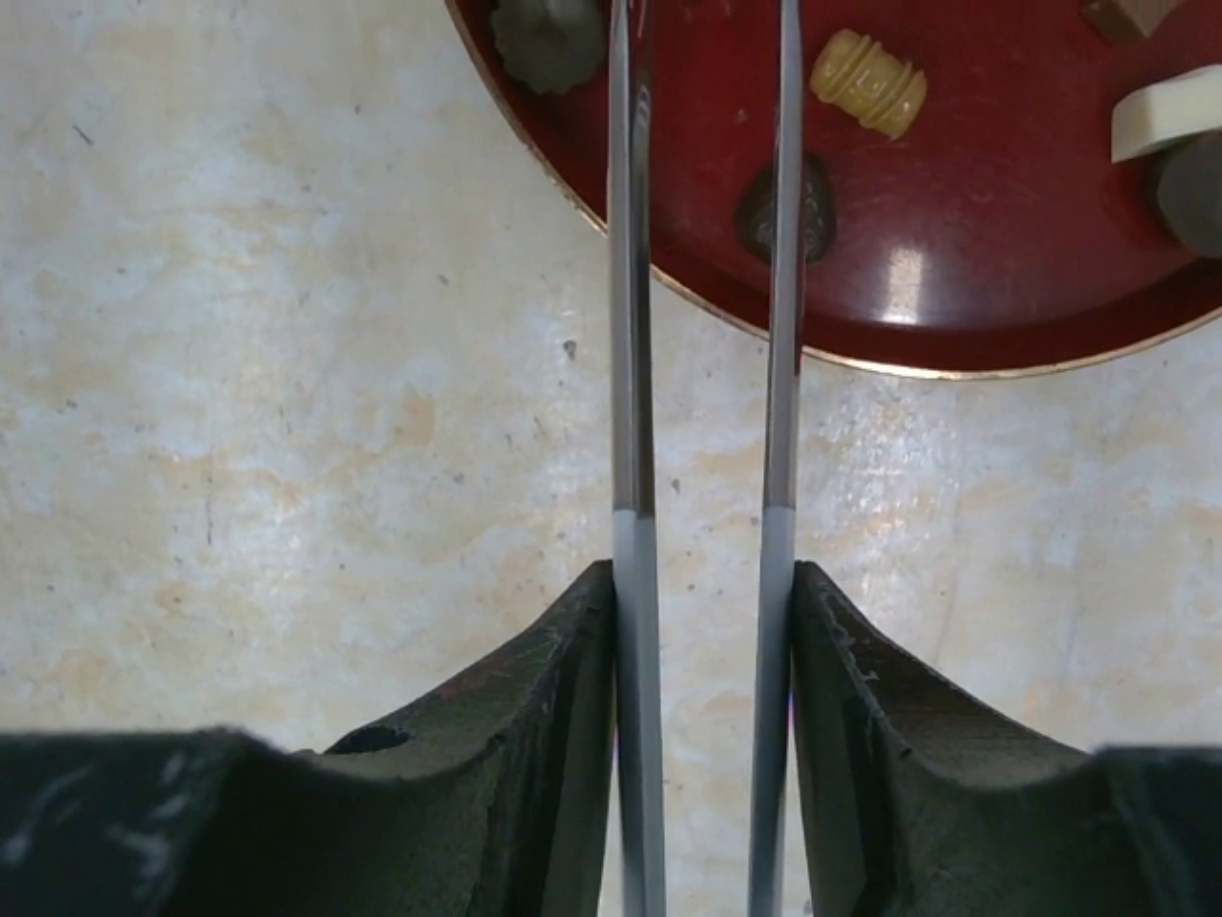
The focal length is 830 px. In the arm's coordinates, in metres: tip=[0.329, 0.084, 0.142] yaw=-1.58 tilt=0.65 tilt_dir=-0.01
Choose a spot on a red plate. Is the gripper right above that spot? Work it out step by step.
Red plate: pixel (1001, 268)
Going straight down, the gripper lands at: (714, 441)
Offset right in the image ~ 0.089 m
Offset up in the image ~ 0.056 m
Image right, in the arm's axes = (cos(yaw), sin(yaw)) = (cos(-1.58), sin(-1.58)) = (-0.009, -1.000)
Image up, in the arm's axes = (-sin(yaw), cos(yaw)) = (1.000, -0.009)
Move = offset right * image right + offset up * image up = 0.089 * (-0.009, -1.000) + 0.056 * (1.000, -0.009) = (0.055, -0.090) m
Goal = tip + move = (0.329, 0.084) + (0.055, -0.090) = (0.384, -0.006) m
Length of the move = sqrt(0.055**2 + (-0.090)**2) = 0.105 m
Lined up (within 0.02 m)? 0.105 >= 0.02, so no
